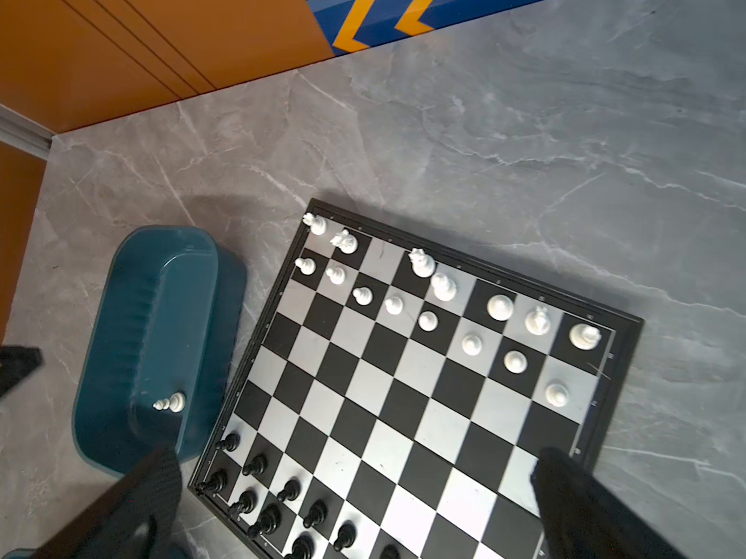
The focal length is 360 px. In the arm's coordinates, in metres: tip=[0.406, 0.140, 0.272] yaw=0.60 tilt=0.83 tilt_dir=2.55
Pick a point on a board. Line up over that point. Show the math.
Board: at (405, 428)
Where the gripper would land: (457, 398)
Gap right in the image ~ -0.047 m
Gap up in the image ~ -0.024 m
Image right, in the arm's axes = (cos(yaw), sin(yaw)) = (cos(0.60), sin(0.60)) = (0.825, 0.565)
Image up, in the arm's axes = (-sin(yaw), cos(yaw)) = (-0.565, 0.825)
Move = gap right * image right + gap up * image up = -0.047 * (0.825, 0.565) + (-0.024) * (-0.565, 0.825) = (-0.025, -0.046) m
Goal = tip + move = (0.406, 0.140) + (-0.025, -0.046) = (0.381, 0.094) m
Distance to move = sqrt((-0.025)**2 + (-0.046)**2) = 0.052 m
Lined up already (within 0.02 m)? 0.052 >= 0.02, so no
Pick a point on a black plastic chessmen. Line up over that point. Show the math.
Black plastic chessmen: at (267, 520)
Where the gripper would land: (457, 398)
Gap right in the image ~ -0.177 m
Gap up in the image ~ -0.101 m
Image right, in the arm's axes = (cos(yaw), sin(yaw)) = (cos(0.60), sin(0.60)) = (0.825, 0.565)
Image up, in the arm's axes = (-sin(yaw), cos(yaw)) = (-0.565, 0.825)
Move = gap right * image right + gap up * image up = -0.177 * (0.825, 0.565) + (-0.101) * (-0.565, 0.825) = (-0.089, -0.183) m
Goal = tip + move = (0.406, 0.140) + (-0.089, -0.183) = (0.317, -0.043) m
Distance to move = sqrt((-0.089)**2 + (-0.183)**2) = 0.203 m
Lined up already (within 0.02 m)? 0.203 >= 0.02, so no
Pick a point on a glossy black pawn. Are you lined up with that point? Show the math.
Glossy black pawn: at (318, 512)
Where the gripper would land: (457, 398)
Gap right in the image ~ -0.126 m
Gap up in the image ~ -0.090 m
Image right, in the arm's axes = (cos(yaw), sin(yaw)) = (cos(0.60), sin(0.60)) = (0.825, 0.565)
Image up, in the arm's axes = (-sin(yaw), cos(yaw)) = (-0.565, 0.825)
Move = gap right * image right + gap up * image up = -0.126 * (0.825, 0.565) + (-0.090) * (-0.565, 0.825) = (-0.053, -0.145) m
Goal = tip + move = (0.406, 0.140) + (-0.053, -0.145) = (0.353, -0.005) m
Distance to move = sqrt((-0.053)**2 + (-0.145)**2) = 0.154 m
Lined up (within 0.02 m)? 0.154 >= 0.02, so no
